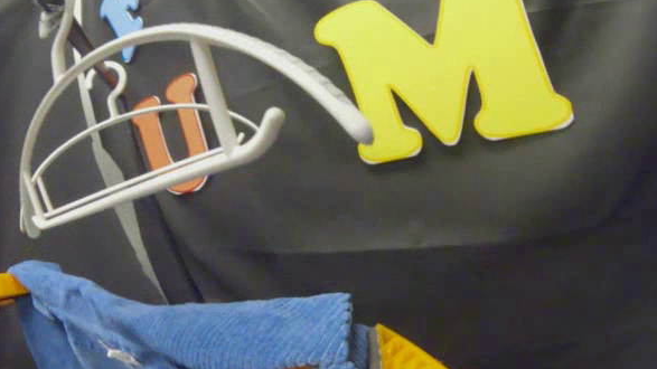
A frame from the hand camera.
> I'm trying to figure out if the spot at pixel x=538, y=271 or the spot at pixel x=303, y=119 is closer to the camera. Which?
spot at pixel x=538, y=271
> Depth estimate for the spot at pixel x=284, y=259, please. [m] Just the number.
0.763
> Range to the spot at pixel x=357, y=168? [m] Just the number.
0.613
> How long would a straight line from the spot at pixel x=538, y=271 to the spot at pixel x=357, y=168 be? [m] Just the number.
0.377
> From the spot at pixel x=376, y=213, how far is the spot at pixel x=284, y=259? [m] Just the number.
0.264
